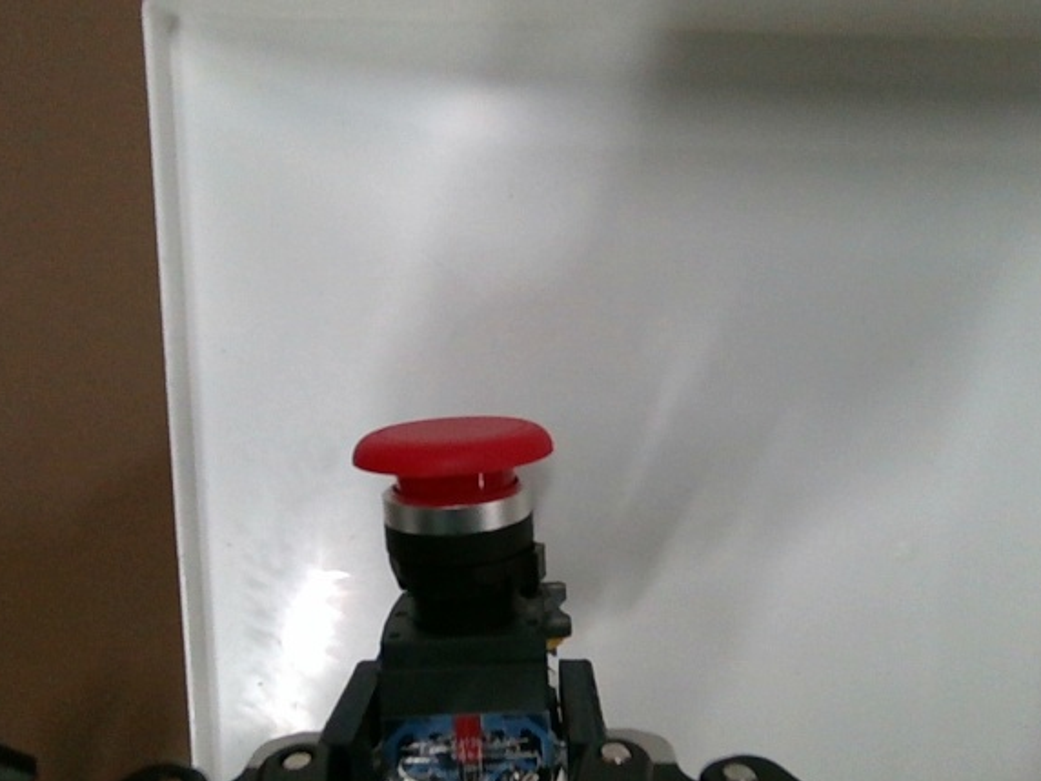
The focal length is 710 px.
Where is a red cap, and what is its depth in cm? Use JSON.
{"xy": [448, 463], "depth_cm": 13.2}
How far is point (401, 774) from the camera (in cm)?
13.6
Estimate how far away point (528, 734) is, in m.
0.134
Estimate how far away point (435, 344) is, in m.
0.200
